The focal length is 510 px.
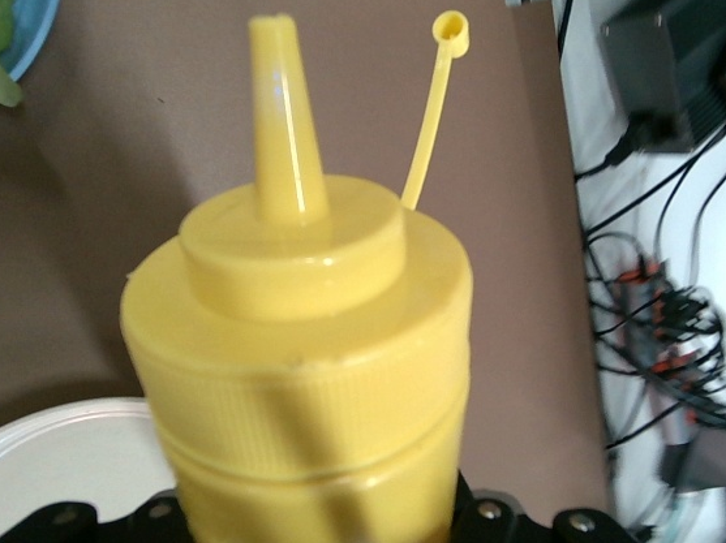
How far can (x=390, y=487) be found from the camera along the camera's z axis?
76 mm

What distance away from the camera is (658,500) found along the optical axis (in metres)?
0.614

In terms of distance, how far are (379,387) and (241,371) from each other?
0.059ft

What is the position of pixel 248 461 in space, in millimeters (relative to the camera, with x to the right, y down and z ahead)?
(-16, 27, 70)

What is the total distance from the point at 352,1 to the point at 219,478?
1.026 ft

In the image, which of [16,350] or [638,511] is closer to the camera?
[16,350]

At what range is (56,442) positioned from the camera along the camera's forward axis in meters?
0.284

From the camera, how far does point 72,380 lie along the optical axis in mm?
290

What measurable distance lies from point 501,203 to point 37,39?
12.26 inches

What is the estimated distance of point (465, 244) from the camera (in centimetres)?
39.4

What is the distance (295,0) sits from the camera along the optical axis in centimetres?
30.1

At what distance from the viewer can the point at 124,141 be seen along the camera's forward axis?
27.8 cm

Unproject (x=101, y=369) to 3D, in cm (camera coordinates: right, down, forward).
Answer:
(-15.1, 5.7, 29.5)

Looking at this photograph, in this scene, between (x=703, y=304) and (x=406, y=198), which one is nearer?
(x=406, y=198)

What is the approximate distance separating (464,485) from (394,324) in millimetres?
75

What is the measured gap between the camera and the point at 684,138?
15.67 inches

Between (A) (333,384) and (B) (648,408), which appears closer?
(A) (333,384)

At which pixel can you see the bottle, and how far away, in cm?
(301,356), 6.4 cm
